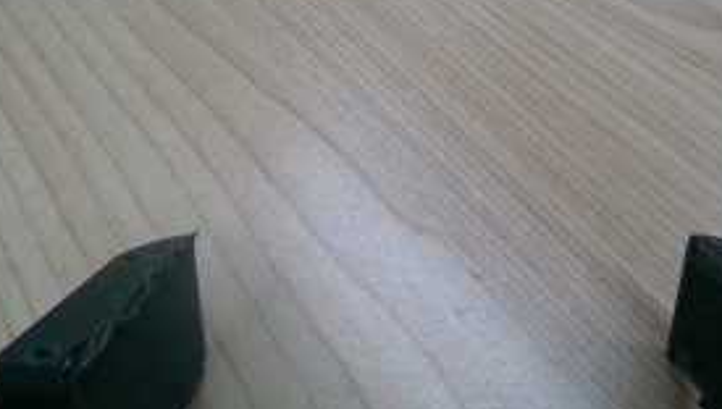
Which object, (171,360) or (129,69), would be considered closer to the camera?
(171,360)

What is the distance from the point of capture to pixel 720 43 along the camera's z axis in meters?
0.134

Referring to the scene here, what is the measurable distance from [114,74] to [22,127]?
2.3 cm

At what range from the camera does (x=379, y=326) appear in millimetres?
101

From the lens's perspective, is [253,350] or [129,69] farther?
[129,69]

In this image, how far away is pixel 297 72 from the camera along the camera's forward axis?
0.440 ft

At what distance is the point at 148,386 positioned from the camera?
0.220 feet

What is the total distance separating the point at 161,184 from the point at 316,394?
0.055m

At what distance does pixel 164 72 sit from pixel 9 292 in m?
0.058

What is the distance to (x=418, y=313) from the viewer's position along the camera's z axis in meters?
0.102

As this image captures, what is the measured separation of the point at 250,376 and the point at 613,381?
6.2cm

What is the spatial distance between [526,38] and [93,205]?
0.104 meters

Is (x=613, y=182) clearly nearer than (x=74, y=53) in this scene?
Yes

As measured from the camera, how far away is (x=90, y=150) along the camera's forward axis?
0.125 metres

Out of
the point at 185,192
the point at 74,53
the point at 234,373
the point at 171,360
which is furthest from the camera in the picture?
the point at 74,53

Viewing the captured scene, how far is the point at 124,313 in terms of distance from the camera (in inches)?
2.49

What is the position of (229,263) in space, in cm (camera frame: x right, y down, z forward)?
(-2.5, 1.1, 11.0)

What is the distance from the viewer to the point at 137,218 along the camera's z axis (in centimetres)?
11.6

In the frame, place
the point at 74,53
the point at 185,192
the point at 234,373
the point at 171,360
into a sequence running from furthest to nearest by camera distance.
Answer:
1. the point at 74,53
2. the point at 185,192
3. the point at 234,373
4. the point at 171,360

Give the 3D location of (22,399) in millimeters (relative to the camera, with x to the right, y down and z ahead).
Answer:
(-31, 18, 53)

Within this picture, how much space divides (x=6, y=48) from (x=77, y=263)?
6.5 cm

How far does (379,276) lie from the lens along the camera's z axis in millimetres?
106

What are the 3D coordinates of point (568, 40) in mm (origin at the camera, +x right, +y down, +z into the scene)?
(50, -39, 136)
